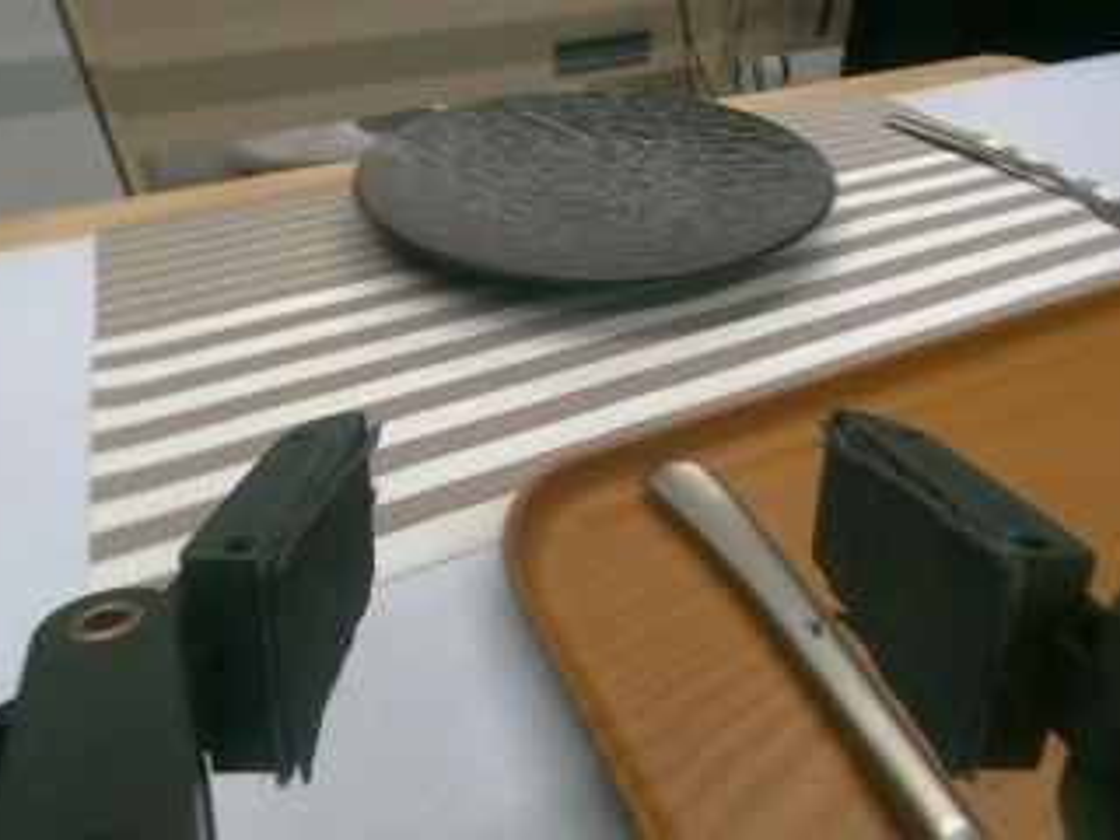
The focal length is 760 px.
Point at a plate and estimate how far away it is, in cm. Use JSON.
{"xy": [561, 183], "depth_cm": 35.4}
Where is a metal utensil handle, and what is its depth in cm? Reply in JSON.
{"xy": [694, 498], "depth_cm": 19.6}
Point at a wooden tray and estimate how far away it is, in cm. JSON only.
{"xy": [1093, 397], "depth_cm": 23.2}
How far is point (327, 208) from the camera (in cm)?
35.9
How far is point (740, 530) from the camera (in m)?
0.186
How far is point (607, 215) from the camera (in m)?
0.328
